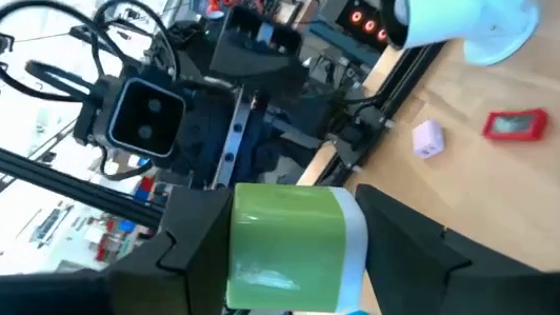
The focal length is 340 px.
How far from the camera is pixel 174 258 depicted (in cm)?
6.3

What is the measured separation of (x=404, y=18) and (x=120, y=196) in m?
0.620

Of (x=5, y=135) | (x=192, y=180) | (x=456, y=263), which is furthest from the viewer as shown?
(x=5, y=135)

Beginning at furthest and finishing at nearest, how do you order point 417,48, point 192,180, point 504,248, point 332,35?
point 332,35
point 417,48
point 504,248
point 192,180

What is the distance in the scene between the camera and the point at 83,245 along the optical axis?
424.0 cm

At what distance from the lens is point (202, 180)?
0.223m

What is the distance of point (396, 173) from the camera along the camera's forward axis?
584mm

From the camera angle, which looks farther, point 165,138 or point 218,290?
point 165,138

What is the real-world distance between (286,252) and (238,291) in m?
0.017

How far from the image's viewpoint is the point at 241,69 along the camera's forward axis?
19.6cm

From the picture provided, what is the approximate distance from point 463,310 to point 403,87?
24.99 inches

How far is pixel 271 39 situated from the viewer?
0.798 feet

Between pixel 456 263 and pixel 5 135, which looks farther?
pixel 5 135

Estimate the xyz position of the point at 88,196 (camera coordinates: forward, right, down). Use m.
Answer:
(0.675, -0.386, 0.079)

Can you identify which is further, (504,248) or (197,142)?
(504,248)

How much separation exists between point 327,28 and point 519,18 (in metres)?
1.827

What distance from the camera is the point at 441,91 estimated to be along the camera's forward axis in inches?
22.31

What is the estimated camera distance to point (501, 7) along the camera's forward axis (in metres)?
0.429

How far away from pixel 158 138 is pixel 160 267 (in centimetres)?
17.8

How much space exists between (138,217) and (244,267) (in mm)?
686

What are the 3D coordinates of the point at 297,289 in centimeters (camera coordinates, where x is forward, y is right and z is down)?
(9.5, 0.5, 3.6)

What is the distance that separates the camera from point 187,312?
0.062m

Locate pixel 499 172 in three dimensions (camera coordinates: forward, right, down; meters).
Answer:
(0.417, 0.261, 0.017)
